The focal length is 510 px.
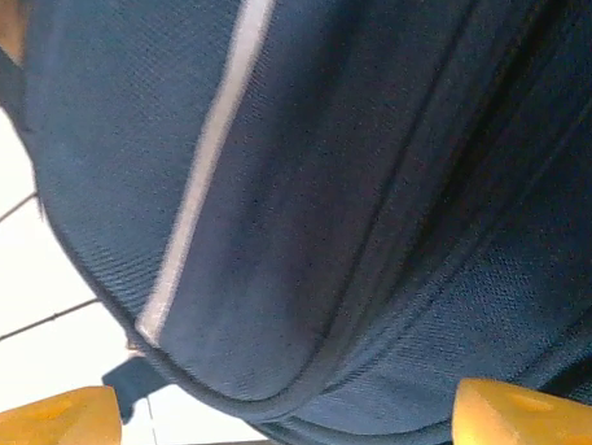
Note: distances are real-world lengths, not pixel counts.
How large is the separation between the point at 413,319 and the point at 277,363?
37 mm

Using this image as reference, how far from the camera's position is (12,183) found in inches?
16.64

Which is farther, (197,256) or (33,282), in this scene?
(33,282)

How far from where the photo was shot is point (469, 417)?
0.285 feet

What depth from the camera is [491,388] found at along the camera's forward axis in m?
0.085

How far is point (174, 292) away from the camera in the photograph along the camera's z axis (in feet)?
0.474

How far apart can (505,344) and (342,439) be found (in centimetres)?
6.1

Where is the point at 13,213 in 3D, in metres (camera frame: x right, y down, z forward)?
(-0.239, -0.008, 0.420)

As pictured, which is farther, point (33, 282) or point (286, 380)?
point (33, 282)

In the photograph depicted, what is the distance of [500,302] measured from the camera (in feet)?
0.396

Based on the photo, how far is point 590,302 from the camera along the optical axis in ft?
0.372

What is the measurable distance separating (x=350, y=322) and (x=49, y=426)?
0.235ft

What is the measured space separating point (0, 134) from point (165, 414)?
0.983ft

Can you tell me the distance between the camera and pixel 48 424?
73mm

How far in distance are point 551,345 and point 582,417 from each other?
46mm

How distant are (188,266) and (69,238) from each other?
5.7 centimetres

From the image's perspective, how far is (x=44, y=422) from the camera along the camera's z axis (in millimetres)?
75

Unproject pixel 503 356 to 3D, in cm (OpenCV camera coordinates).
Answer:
(4.9, 3.2, 12.3)

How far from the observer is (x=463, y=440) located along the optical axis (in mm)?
90

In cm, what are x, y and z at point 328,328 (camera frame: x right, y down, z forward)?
(0.8, 2.6, 12.7)
